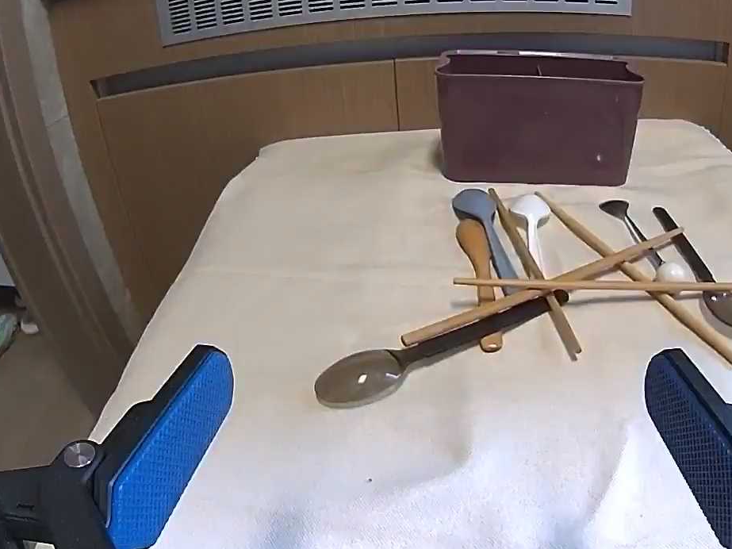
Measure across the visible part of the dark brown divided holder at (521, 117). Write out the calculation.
True size ~ 17.6 cm
Opposite edges: (440, 115), (635, 120)
Apparent size = sqrt((635 - 440)**2 + (120 - 115)**2) = 195 px
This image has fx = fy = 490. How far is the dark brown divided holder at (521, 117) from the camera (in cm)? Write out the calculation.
Distance = focal length * true size / apparent size = 490 * 17.6 / 195 = 44.2 cm
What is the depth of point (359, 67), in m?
0.565
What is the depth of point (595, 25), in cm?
54.0
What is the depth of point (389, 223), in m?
0.401
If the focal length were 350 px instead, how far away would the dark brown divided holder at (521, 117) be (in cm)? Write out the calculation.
Distance = focal length * true size / apparent size = 350 * 17.6 / 195 = 31.6 cm
